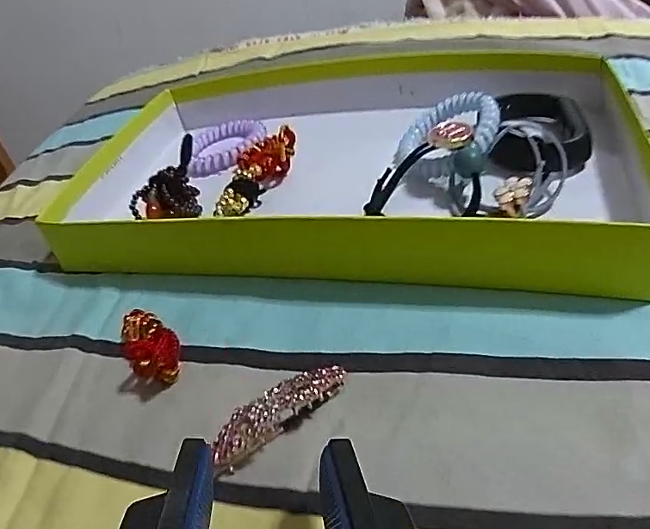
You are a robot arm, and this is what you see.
what's the real distance the point at 492,162 to the point at 27,43
I need it in m. Answer in JSON. -> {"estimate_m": 1.332}
What depth would a depth sensor at the camera report for the point at 383,413, in m? Answer in JSON. -> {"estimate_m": 0.159}
Along the viewing direction, how far away is the point at 250,297, in m? Answer in JSON. -> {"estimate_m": 0.210}
